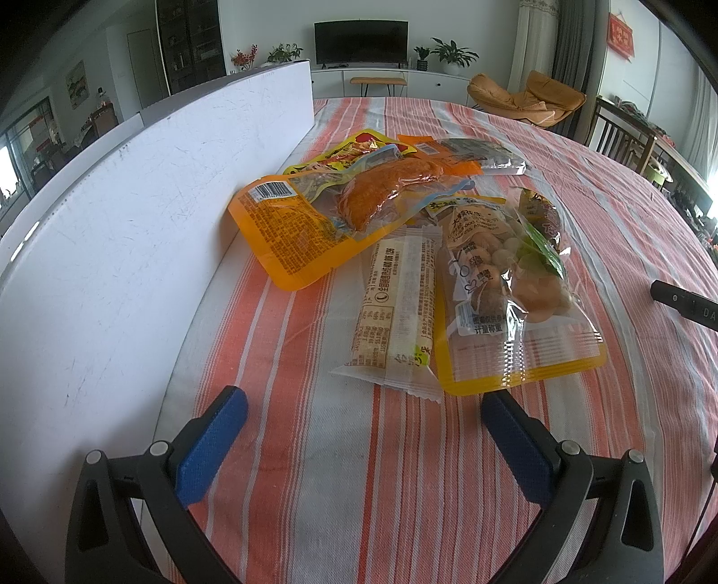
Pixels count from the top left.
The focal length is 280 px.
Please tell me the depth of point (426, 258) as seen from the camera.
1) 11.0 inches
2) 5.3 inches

2) 5.3 inches

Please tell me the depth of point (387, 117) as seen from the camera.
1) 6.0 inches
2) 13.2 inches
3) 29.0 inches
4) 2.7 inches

2) 13.2 inches

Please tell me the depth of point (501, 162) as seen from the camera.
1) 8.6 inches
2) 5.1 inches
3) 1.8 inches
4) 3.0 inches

1) 8.6 inches

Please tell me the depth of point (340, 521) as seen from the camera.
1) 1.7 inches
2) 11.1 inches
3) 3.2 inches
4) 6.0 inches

3) 3.2 inches

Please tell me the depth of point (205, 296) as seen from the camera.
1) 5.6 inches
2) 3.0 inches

1) 5.6 inches

